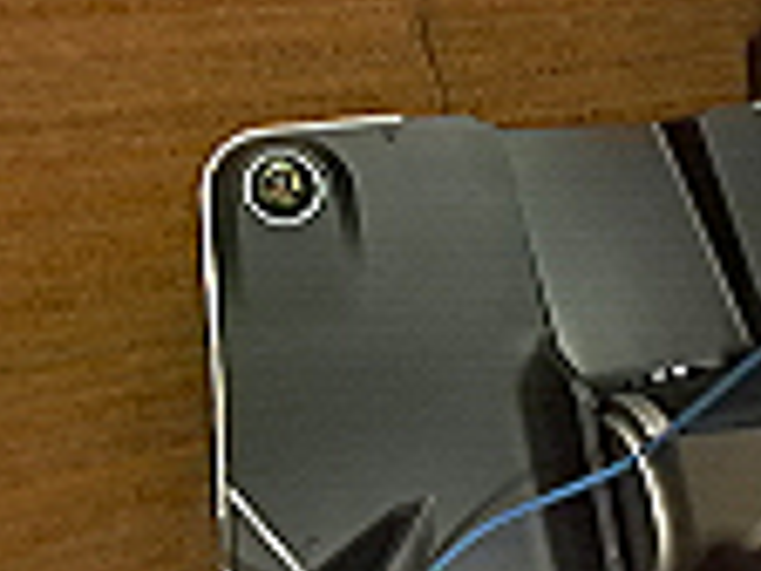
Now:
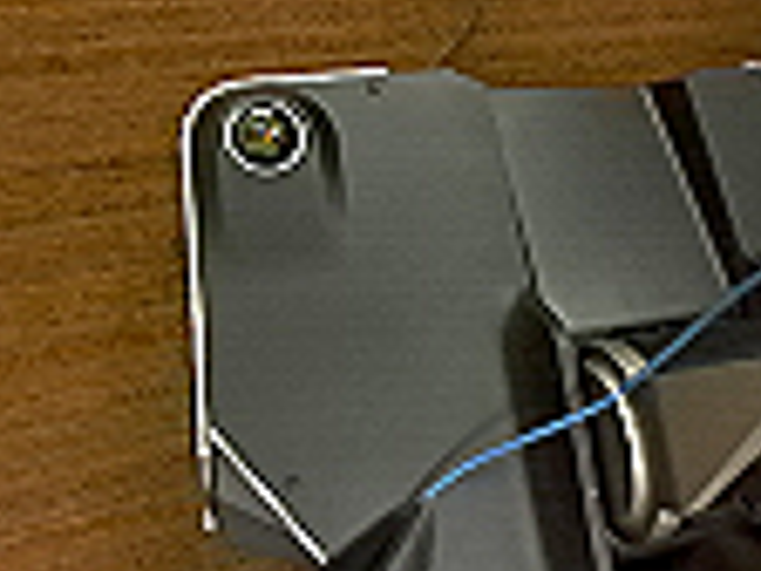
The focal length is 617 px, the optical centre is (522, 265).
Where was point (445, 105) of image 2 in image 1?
[459, 152]
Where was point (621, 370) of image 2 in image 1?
[642, 426]
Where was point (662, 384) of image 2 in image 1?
[684, 445]
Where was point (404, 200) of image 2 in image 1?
[420, 251]
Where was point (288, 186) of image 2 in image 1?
[306, 239]
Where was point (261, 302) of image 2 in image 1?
[279, 359]
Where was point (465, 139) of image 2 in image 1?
[480, 187]
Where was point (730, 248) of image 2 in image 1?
[743, 285]
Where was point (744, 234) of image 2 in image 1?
[757, 272]
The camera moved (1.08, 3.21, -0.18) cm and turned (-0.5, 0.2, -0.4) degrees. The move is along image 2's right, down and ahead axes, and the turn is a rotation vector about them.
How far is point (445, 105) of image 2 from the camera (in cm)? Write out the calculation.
Same point in image 1: (459, 152)
Lens distortion: small
With the camera's turn undone = (459, 152) rotated by (0.5, -0.2, 0.4) degrees = (458, 146)
Shift in y = 146 - 105 = 41 px
Pixels from centre = 146 - 265 = -119 px
Depth = (focal length * move down - pixels from centre * move ahead) / shift = (617 * 3.21 - (-119) * (-0.18)) / 41 = (1980.57 - 21.42) / 41 = 1959.15 / 41 = 47.8 cm
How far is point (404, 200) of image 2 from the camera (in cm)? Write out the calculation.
Same point in image 1: (420, 251)
Lens distortion: small
With the camera's turn undone = (420, 251) rotated by (0.5, -0.2, 0.4) degrees = (418, 245)
Shift in y = 245 - 200 = 45 px
Pixels from centre = 245 - 265 = -20 px
Depth = (focal length * move down - pixels from centre * move ahead) / shift = (617 * 3.21 - (-20) * (-0.18)) / 45 = (1980.57 - 3.6) / 45 = 1976.97 / 45 = 43.9 cm
